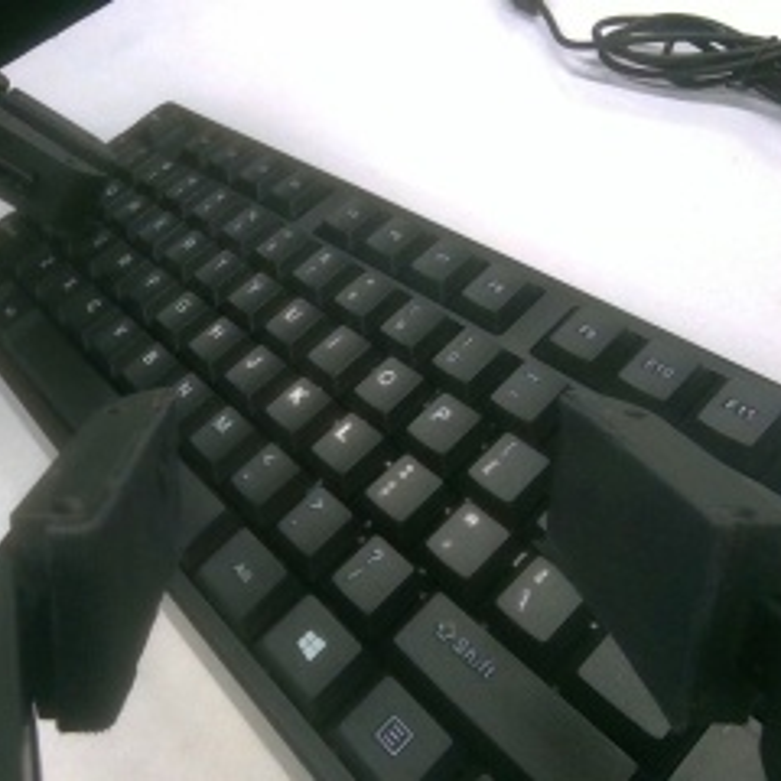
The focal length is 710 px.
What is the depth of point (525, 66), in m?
0.29
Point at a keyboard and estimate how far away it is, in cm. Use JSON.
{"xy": [366, 349], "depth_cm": 18.8}
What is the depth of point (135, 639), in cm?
7.9
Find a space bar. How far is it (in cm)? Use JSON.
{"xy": [512, 707], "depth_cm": 12.9}
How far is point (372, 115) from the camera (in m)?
0.30
